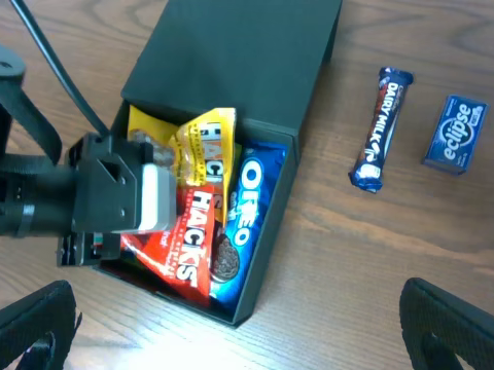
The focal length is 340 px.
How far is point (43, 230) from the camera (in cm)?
23.2
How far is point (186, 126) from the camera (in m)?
0.329
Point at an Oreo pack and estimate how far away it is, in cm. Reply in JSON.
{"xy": [261, 158], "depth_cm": 33.8}
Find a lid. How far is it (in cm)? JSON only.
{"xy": [234, 51], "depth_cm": 35.4}
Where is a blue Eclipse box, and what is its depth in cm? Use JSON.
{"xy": [449, 155], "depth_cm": 33.3}
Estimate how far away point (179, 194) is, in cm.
33.3
